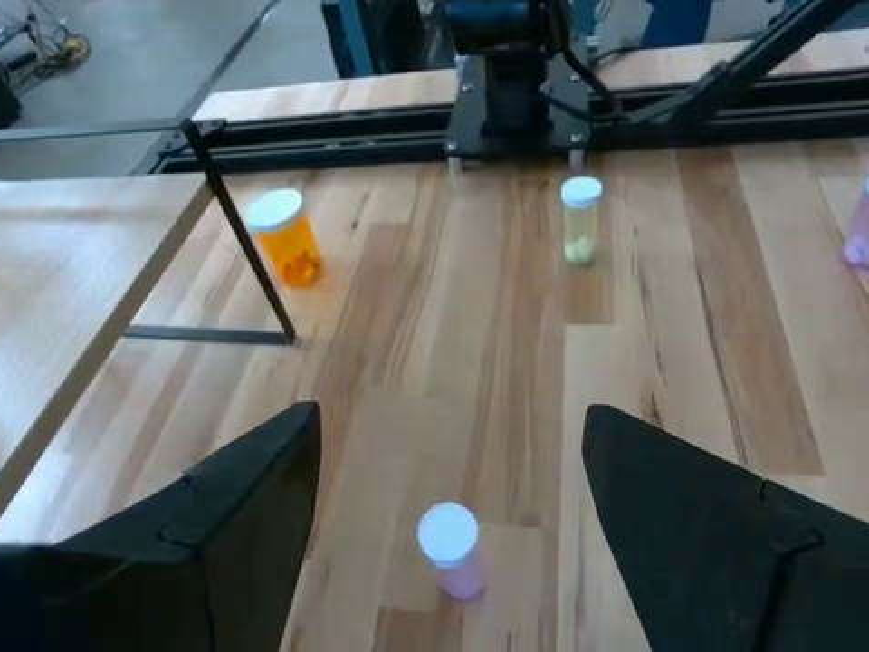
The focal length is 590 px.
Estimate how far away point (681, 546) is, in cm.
7.7
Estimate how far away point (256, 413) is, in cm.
39.2
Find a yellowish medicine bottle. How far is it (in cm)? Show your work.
Location: (276, 218)
Opposite edges: (268, 193), (298, 286)
Apparent size = sqrt((298 - 268)^2 + (286 - 193)^2) = 98 px
True size: about 7.5 cm
Depth = focal length * true size / apparent size = 590 * 7.5 / 98 = 45.2 cm
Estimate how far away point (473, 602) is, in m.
0.289
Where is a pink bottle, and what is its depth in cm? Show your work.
Location: (449, 527)
Opposite edges: (424, 554), (474, 548)
Apparent size = sqrt((474 - 424)^2 + (554 - 548)^2) = 50 px
True size: about 2.2 cm
Depth = focal length * true size / apparent size = 590 * 2.2 / 50 = 26.0 cm
